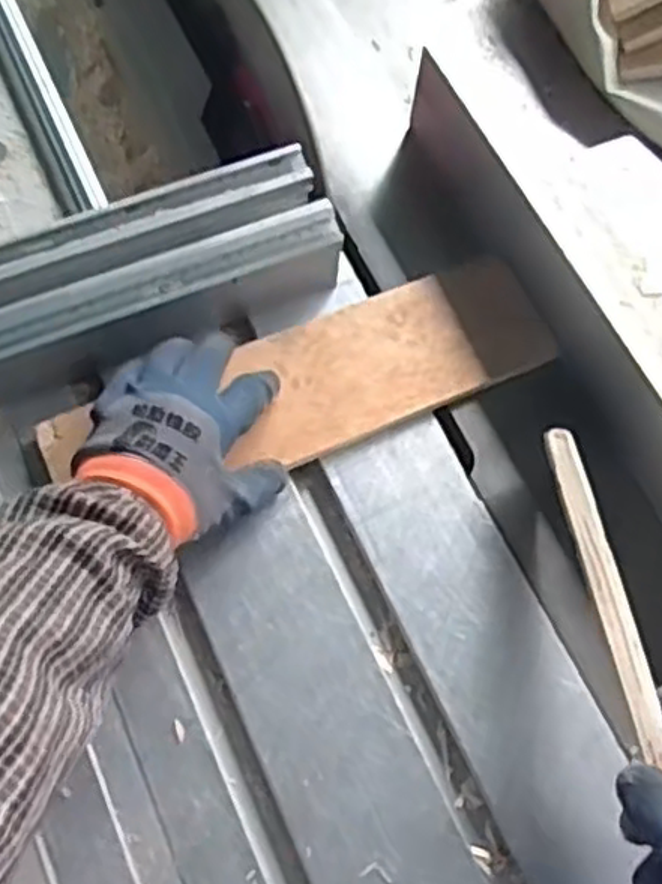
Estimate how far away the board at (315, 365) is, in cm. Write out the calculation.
Edge pixels: (53, 479), (531, 302)
Actual size ≈ 33.3 cm
Size in pixels = √((531 − 53)² + (479 − 302)²) = 510 px
Focal length ≈ 920 px
Distance = focal length × actual size / size in pixels = 920 × 33.3 / 510 = 60.1 cm
